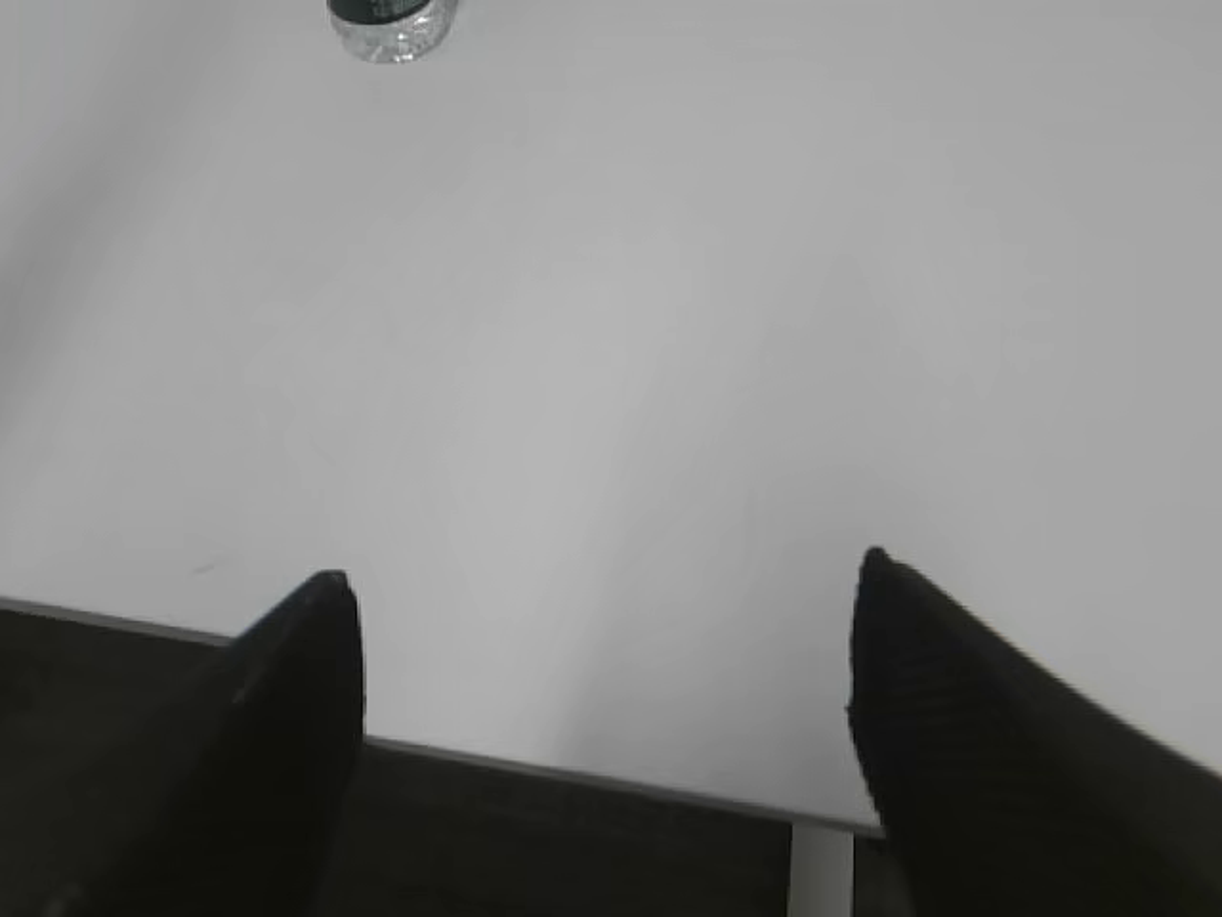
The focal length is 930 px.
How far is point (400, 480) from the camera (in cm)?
38.3
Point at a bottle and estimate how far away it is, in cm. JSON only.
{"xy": [379, 29], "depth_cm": 49.9}
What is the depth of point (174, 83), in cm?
49.6
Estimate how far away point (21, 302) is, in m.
0.431
